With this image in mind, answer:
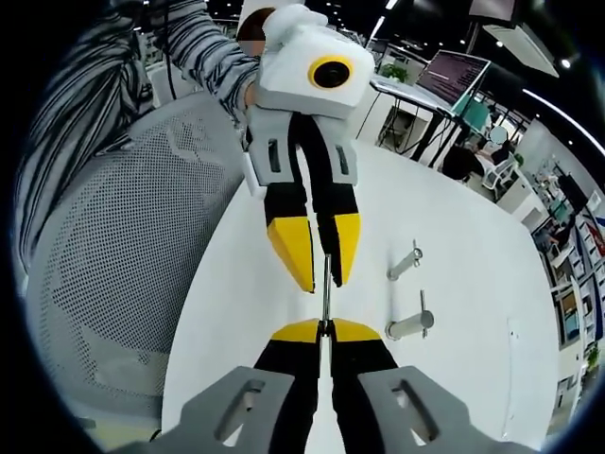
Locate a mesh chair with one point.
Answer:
[124,246]

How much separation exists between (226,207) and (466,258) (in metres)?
0.45

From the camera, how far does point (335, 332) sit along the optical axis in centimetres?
9.9

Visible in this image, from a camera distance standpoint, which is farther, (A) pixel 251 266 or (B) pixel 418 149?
(B) pixel 418 149

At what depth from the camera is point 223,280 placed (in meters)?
0.21

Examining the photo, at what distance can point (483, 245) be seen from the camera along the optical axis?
1.174 feet

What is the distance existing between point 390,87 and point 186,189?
521 mm

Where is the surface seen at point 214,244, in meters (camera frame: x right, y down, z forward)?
(-0.126, 0.016, 0.229)

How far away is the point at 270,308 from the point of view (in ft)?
0.66

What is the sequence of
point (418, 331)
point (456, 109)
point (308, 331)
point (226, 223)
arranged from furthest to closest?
point (456, 109) → point (226, 223) → point (418, 331) → point (308, 331)

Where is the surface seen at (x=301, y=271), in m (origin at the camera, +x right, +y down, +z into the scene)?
(-0.008, 0.023, 0.112)

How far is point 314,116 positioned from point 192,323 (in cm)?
22.9

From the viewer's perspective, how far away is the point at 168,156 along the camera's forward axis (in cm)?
18.5

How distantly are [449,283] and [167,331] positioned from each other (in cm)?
41.8

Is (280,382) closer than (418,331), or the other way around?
(280,382)

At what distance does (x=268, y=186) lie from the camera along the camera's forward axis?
113 mm

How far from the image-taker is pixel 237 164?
12.00 inches

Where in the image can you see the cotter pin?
(326, 279)

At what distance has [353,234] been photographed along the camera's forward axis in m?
0.13
